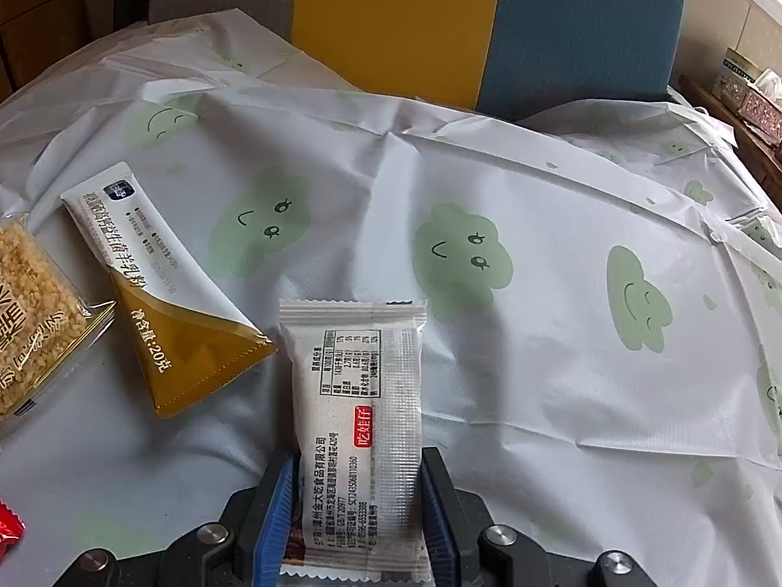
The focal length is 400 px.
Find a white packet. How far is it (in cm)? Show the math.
Position in the image: (355, 353)
Endpoints: (298, 441), (421, 439)
Size in the image = sqrt((421 - 298)^2 + (441 - 439)^2) = 123 px
Physical size ≈ 3.6 cm
Depth = focal length * physical size / size in the image = 400 * 3.6 / 123 = 11.7 cm
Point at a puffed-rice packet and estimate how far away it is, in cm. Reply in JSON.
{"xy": [31, 330], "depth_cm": 11.2}
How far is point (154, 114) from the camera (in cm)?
21.5
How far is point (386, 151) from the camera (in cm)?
20.4
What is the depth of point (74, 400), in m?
0.12
